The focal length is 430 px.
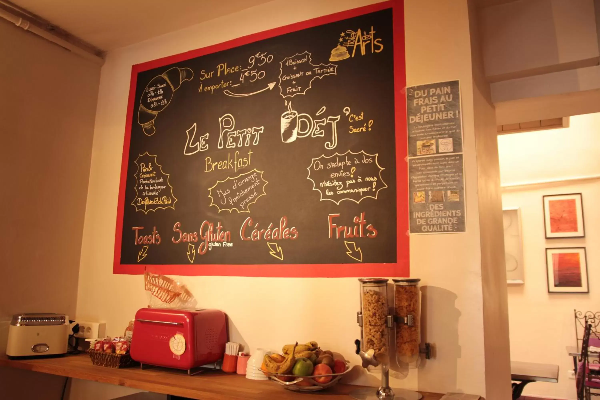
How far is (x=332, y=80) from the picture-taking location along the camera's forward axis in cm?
230

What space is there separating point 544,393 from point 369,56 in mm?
4915

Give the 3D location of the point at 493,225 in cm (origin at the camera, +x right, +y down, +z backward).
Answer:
(99, 13, -220)

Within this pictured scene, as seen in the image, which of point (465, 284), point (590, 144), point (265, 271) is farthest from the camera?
point (590, 144)

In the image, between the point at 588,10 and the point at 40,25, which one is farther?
the point at 40,25

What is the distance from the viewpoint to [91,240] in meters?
3.00

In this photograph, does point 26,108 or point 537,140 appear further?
point 537,140

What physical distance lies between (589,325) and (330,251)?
3287 mm

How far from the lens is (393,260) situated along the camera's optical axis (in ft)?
6.53

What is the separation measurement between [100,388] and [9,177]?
4.68 feet

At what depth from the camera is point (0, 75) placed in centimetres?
264

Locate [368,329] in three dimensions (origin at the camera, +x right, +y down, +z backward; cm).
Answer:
(28, 54, -179)

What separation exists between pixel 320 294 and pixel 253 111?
44.6 inches

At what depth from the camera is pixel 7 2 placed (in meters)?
2.63

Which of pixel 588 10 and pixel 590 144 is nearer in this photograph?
pixel 588 10

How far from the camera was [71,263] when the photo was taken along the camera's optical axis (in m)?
2.96

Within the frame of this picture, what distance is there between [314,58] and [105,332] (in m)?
2.17

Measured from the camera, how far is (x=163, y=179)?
2766 mm

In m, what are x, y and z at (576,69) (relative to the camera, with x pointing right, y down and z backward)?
(1.41, -0.67, -2.20)

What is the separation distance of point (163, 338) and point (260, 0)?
1.99 meters

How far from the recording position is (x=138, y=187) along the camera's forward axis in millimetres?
2857

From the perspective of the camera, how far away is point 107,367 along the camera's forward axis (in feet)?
7.60

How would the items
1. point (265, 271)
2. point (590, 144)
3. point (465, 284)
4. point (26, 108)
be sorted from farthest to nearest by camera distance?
point (590, 144) → point (26, 108) → point (265, 271) → point (465, 284)
